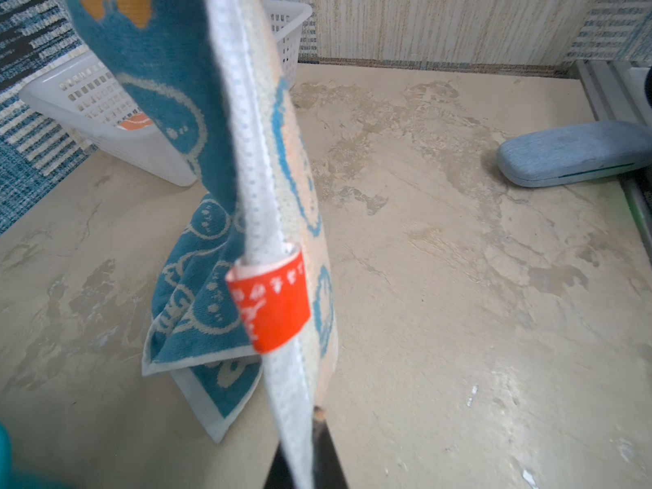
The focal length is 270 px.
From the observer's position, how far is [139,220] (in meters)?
0.329

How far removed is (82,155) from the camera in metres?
0.432

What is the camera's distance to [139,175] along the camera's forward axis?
14.75 inches

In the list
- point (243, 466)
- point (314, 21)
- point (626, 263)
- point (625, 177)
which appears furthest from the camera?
point (314, 21)

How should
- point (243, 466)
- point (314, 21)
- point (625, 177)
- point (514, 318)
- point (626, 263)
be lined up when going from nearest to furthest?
point (243, 466) < point (514, 318) < point (626, 263) < point (625, 177) < point (314, 21)

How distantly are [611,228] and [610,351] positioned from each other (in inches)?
4.97

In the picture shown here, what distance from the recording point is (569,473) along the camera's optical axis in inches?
7.59

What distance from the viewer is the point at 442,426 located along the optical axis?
207mm

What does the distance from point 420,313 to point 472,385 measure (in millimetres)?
61

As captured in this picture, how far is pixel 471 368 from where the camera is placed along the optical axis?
227mm

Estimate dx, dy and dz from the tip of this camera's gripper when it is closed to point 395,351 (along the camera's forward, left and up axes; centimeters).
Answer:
(14.0, -6.4, -3.5)

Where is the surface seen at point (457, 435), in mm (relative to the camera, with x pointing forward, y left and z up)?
(204, -92, -125)

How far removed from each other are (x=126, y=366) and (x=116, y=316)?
2.08 inches

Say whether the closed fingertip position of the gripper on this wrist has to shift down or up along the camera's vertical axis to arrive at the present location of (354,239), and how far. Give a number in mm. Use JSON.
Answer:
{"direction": "up", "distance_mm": 54}

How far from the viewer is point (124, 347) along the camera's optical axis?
0.244m

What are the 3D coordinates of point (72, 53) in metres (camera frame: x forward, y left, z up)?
(0.393, 0.398, 0.281)

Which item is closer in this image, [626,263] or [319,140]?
[626,263]

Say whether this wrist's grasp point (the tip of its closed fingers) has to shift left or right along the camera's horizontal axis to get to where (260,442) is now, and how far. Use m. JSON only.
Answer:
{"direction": "left", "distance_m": 0.042}

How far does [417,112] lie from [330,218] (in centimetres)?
23.1

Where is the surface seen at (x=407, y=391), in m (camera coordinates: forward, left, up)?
(0.220, -0.062, -0.106)

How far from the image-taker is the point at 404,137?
39.1cm

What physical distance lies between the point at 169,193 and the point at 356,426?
33.2 centimetres

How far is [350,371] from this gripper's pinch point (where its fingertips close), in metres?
0.144

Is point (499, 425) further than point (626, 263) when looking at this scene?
No

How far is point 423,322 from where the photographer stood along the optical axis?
248 mm

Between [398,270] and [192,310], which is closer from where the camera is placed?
[192,310]

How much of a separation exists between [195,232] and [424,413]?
0.864 feet
